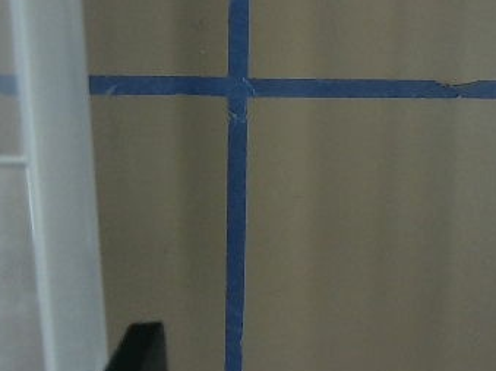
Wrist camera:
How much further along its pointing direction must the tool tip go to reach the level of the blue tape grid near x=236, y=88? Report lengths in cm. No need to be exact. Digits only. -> 19
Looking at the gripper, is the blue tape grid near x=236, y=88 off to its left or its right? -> left
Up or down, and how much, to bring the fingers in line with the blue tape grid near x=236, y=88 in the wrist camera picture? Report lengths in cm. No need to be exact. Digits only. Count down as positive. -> -4
